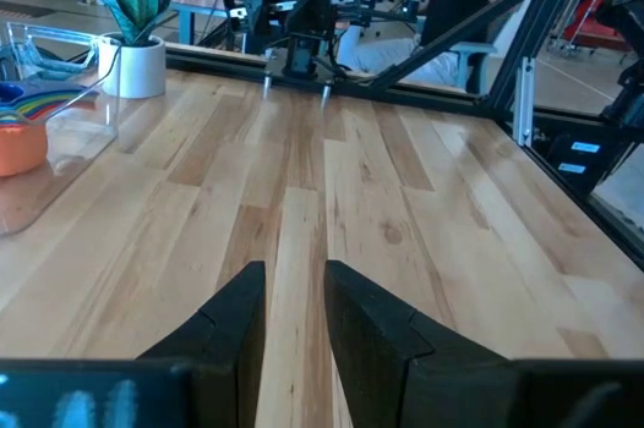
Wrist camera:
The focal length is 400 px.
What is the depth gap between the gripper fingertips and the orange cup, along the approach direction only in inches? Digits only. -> 10
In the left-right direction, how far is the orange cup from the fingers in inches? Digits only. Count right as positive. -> -10
